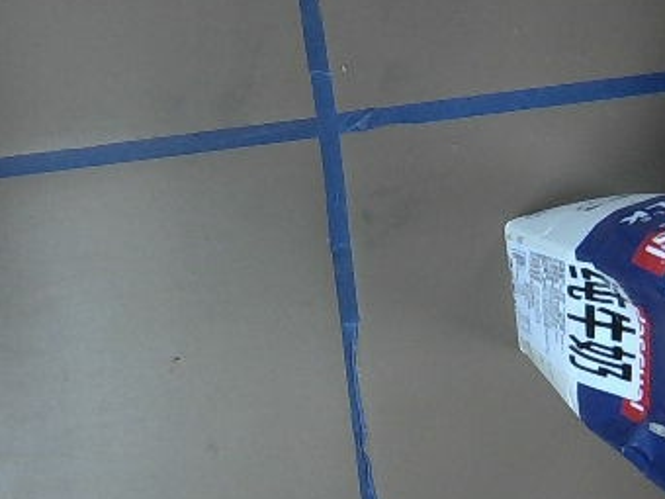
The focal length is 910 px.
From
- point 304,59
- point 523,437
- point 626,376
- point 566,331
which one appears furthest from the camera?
point 523,437

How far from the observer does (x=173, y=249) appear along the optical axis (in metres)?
0.47

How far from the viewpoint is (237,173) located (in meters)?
0.46

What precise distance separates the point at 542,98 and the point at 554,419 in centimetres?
17.0

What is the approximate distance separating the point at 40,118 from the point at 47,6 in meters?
0.05

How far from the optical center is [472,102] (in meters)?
0.46

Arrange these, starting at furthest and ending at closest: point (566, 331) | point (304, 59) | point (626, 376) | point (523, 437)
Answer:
point (523, 437)
point (304, 59)
point (566, 331)
point (626, 376)

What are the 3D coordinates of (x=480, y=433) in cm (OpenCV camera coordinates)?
(8.0, 9.9, 48.6)

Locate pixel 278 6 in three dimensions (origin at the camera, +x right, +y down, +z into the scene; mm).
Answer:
(-26, -116, 446)

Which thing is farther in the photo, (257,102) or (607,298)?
(257,102)

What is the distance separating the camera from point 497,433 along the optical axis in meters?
0.49

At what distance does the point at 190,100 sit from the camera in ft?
1.49

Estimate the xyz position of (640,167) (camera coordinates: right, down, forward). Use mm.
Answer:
(156, -42, 463)

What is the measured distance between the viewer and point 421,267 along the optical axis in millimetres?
469

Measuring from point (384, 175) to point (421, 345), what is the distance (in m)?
0.09

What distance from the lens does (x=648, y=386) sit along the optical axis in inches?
12.68

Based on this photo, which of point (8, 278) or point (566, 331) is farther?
point (8, 278)

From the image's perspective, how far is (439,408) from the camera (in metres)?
0.48

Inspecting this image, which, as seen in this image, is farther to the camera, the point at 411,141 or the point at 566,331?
the point at 411,141

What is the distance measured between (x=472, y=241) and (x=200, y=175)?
0.14 meters

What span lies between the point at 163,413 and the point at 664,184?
0.29 metres

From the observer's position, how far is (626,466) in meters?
0.49

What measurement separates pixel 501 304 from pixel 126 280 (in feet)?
0.64
